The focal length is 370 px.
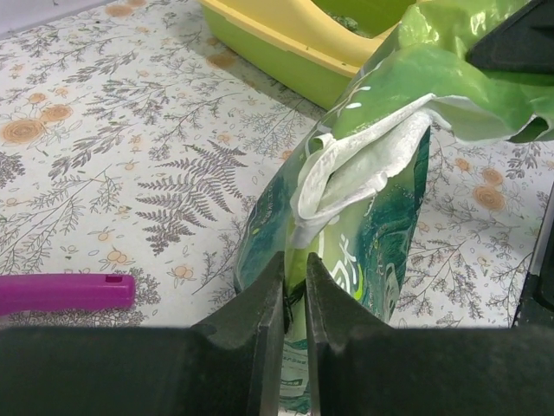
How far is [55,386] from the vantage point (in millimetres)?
31

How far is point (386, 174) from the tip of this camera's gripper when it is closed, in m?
0.049

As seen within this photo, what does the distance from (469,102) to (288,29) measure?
31.3cm

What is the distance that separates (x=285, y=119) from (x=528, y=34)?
309 millimetres

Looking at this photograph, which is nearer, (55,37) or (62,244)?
(62,244)

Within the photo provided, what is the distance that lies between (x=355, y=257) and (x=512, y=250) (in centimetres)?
29.6

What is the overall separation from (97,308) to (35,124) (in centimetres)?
25.4

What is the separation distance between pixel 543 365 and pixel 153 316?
1.015 feet

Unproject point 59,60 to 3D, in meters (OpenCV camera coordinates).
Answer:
(-0.285, -0.194, 0.507)

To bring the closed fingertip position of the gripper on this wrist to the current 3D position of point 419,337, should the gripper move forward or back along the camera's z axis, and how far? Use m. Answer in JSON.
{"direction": "back", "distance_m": 0.117}

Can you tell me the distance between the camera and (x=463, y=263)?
0.364 metres

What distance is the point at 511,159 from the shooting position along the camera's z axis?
1.551ft

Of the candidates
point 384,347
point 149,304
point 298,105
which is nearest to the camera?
point 384,347

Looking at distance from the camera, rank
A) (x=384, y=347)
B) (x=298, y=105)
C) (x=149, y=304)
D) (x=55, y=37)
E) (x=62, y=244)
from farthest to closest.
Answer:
(x=55, y=37) > (x=298, y=105) > (x=62, y=244) > (x=149, y=304) > (x=384, y=347)

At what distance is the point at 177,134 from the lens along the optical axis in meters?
0.440

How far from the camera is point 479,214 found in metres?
0.407

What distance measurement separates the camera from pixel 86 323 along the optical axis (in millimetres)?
297

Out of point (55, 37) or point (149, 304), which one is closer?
point (149, 304)

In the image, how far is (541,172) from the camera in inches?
18.26

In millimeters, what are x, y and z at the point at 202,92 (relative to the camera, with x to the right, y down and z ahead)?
(-97, -151, 495)

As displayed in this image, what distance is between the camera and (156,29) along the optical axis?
579mm

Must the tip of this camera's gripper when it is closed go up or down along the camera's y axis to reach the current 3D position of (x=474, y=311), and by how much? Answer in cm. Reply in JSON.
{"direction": "down", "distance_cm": 7.6}

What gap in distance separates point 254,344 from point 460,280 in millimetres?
342

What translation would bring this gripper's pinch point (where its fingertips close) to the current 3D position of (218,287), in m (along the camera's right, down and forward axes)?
(-0.058, 0.048, 0.177)

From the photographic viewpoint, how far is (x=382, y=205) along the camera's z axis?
8.65 inches

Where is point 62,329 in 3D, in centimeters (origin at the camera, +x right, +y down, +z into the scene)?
(-1.9, 1.1, 3.5)
